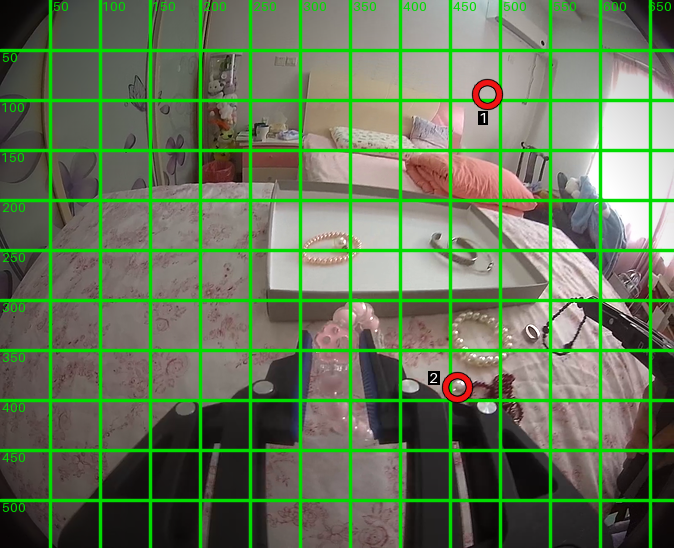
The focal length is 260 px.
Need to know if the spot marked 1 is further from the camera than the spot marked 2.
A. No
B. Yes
B

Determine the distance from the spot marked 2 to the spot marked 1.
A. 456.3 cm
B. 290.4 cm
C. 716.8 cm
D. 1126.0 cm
B

